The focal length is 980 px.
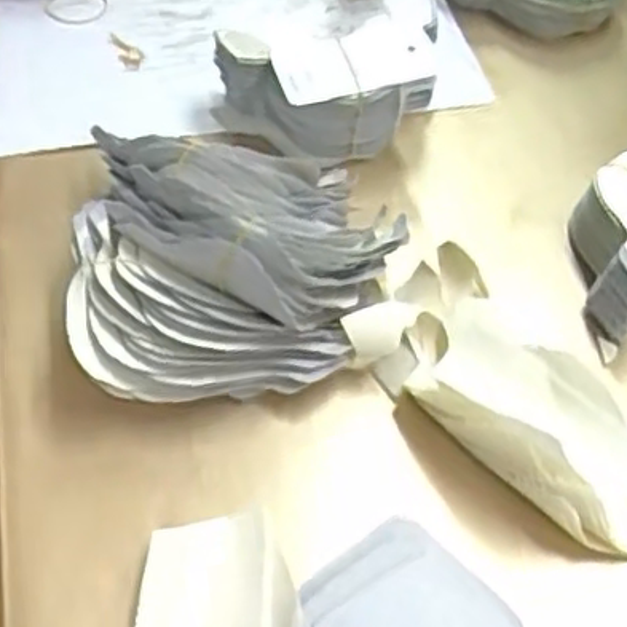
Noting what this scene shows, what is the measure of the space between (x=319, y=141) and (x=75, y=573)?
310mm

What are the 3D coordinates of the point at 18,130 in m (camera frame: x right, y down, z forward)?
(-0.199, -0.124, 0.652)

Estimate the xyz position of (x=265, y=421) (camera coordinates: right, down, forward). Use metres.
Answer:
(-0.026, 0.059, 0.529)

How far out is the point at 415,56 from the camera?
2.035 feet

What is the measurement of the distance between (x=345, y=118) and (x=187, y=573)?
0.301 m

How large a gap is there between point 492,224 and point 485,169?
0.044 m

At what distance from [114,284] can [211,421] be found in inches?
3.59

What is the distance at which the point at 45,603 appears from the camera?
1.509 ft

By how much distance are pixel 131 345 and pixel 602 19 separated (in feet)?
1.481

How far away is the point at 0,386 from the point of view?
536 mm

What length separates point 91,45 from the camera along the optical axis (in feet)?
2.354

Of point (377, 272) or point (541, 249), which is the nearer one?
point (377, 272)

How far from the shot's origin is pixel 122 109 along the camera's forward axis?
0.671 meters

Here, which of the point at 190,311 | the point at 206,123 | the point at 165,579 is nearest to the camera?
the point at 165,579

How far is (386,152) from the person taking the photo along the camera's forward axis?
2.169 ft

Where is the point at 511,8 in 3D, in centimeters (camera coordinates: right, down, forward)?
(15.0, -23.1, 74.1)

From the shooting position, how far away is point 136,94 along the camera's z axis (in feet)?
2.245

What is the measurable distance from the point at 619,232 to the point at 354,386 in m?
0.175

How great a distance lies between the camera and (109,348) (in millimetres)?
510

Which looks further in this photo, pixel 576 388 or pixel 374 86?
pixel 374 86

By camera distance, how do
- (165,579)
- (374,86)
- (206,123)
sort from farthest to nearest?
(206,123) > (374,86) > (165,579)

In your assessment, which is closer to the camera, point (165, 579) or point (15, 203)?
point (165, 579)

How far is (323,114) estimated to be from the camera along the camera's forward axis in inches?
24.03
